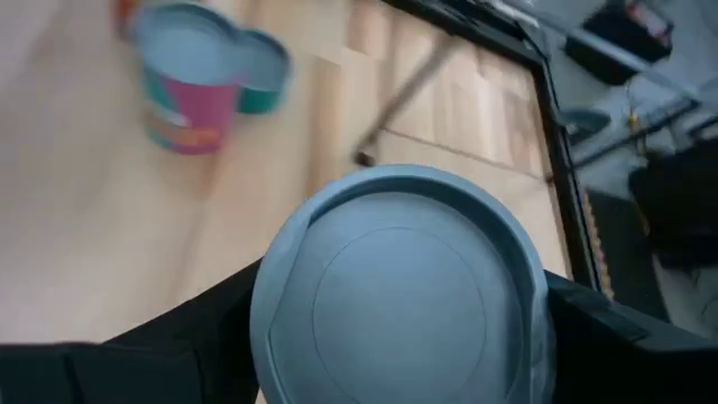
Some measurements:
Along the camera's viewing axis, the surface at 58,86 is 26 centimeters out.
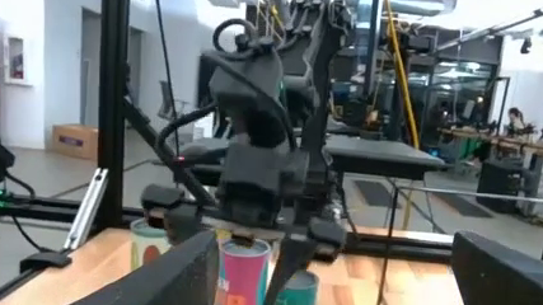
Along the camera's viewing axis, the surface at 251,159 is 36 centimeters out.
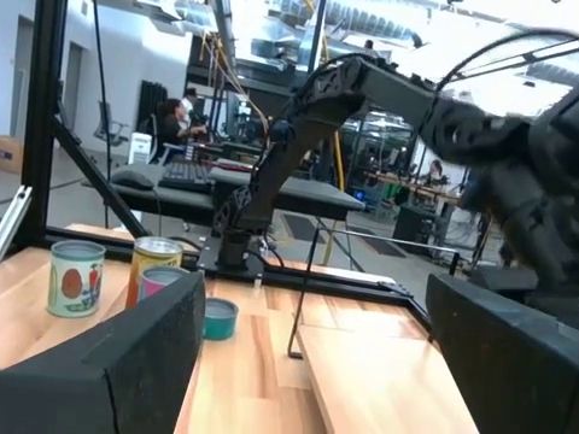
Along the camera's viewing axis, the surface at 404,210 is 476 centimeters out.
